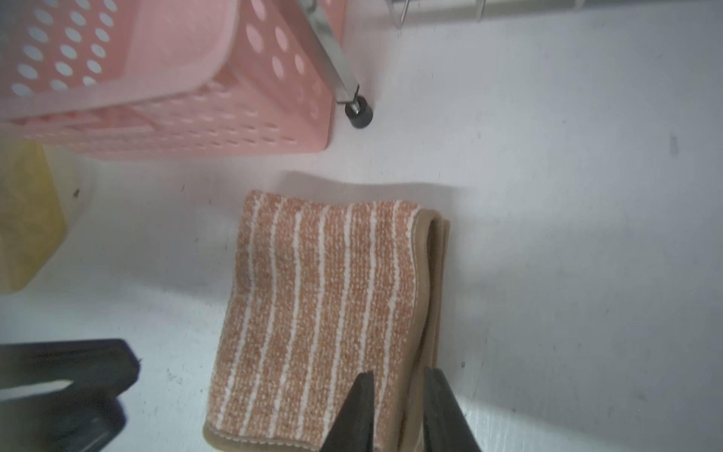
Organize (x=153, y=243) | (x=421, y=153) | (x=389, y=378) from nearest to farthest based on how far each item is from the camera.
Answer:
(x=389, y=378) → (x=421, y=153) → (x=153, y=243)

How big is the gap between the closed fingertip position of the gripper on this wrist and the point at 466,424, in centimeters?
4.0

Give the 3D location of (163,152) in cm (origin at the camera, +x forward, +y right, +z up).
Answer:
(19.3, -15.8, 5.6)

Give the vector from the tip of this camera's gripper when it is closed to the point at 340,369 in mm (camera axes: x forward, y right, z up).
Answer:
(42, -16, -20)

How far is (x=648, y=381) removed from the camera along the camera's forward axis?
0.109 meters

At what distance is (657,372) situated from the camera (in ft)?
0.356

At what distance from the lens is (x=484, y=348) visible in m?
0.128

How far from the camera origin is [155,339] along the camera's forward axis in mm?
185

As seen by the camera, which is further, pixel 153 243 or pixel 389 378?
pixel 153 243

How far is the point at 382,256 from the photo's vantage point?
13.6 cm

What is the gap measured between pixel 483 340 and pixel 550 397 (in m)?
0.035

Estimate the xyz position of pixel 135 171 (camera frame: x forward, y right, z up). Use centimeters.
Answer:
(22.0, -20.4, 4.9)

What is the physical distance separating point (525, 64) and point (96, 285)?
350mm

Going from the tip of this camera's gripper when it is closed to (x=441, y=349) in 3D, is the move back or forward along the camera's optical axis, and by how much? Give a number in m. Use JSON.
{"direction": "forward", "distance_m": 0.038}

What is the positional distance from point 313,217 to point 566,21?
17.5 centimetres

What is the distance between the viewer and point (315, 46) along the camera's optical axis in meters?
0.114

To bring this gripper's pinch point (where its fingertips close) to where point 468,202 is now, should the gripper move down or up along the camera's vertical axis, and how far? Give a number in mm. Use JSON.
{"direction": "up", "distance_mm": 66}

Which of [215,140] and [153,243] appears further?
[153,243]

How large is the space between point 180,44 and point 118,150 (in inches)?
4.26

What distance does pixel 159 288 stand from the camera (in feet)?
0.630

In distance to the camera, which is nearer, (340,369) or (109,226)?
(340,369)

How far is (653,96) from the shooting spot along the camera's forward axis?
0.124m

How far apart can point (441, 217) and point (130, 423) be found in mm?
254

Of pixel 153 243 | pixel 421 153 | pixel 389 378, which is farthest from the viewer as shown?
pixel 153 243

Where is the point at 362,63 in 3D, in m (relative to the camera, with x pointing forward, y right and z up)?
(0.172, -0.005, 0.107)

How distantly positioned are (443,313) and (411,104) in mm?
118

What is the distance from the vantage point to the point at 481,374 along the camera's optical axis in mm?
126
